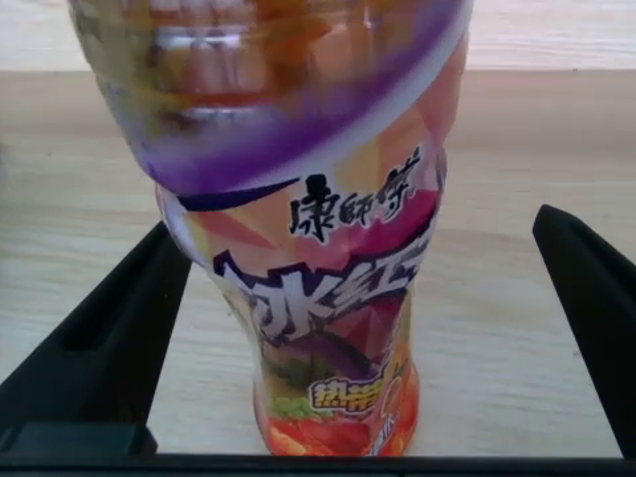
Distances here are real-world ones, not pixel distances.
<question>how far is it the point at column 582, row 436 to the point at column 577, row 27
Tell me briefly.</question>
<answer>Looks like 29.6 cm.</answer>
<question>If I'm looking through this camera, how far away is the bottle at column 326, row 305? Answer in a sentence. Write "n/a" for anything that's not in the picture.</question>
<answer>I'd estimate 7.8 cm.</answer>
